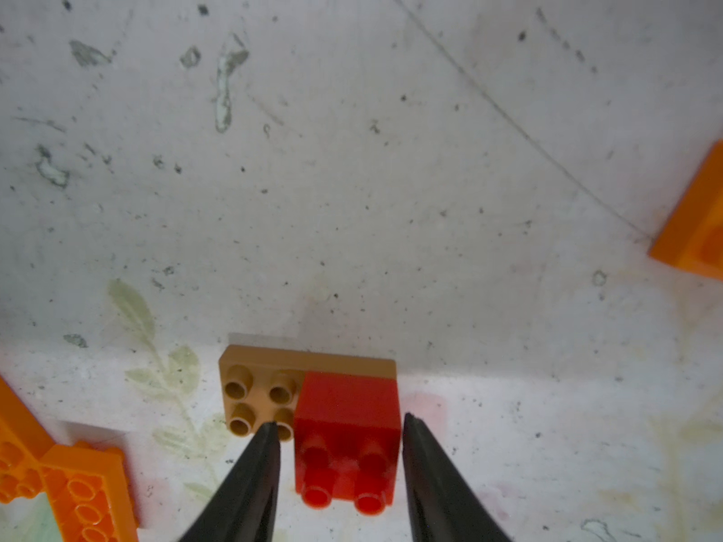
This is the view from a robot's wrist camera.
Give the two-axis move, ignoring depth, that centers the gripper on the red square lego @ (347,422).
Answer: Right by 0.002m / up by 0.009m.
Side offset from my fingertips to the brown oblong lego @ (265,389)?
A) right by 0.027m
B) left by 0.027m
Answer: B
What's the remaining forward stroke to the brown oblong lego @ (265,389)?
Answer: 0.016m.
